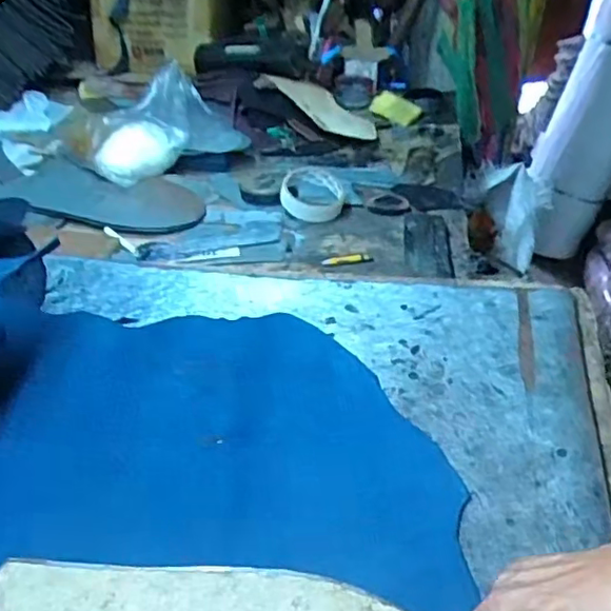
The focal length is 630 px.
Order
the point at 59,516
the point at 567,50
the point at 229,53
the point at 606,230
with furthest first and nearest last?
the point at 567,50
the point at 606,230
the point at 229,53
the point at 59,516

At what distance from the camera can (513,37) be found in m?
1.243

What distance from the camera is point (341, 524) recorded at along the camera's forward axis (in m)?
0.455

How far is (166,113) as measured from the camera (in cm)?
96.0

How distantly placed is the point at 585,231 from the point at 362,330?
1.874 meters

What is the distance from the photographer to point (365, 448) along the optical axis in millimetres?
509

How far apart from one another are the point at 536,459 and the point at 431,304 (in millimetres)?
198

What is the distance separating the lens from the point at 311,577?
0.421m

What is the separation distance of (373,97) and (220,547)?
0.961m

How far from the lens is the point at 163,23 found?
1214mm

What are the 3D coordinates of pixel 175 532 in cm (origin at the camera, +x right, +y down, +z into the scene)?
(-9.1, 15.9, 44.5)

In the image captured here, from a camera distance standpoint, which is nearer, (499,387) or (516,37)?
(499,387)

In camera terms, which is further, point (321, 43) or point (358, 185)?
point (321, 43)

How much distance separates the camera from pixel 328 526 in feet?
1.483

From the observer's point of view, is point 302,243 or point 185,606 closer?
point 185,606

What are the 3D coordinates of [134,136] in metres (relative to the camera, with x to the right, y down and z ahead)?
(-0.254, -0.251, 0.942)

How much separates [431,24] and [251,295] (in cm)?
93.5

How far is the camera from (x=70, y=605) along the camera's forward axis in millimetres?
411

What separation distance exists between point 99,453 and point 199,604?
15.9 cm

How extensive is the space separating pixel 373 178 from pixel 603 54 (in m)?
1.398

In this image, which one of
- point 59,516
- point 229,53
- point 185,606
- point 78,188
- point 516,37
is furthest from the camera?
point 516,37

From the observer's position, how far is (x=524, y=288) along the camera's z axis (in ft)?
2.112

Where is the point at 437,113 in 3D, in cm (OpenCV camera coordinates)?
(24.6, -35.7, 117.8)
